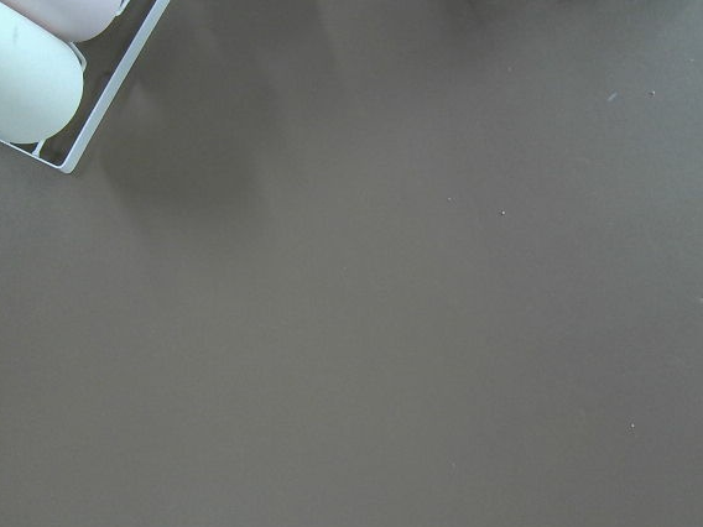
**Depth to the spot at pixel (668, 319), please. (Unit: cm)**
42.5 cm

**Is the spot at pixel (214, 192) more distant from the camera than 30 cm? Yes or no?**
Yes

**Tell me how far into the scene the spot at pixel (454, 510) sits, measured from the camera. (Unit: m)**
0.408 m

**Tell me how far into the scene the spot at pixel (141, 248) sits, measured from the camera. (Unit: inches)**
17.2 in

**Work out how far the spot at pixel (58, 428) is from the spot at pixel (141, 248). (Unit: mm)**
145 mm

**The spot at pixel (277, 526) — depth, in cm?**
40.7 cm

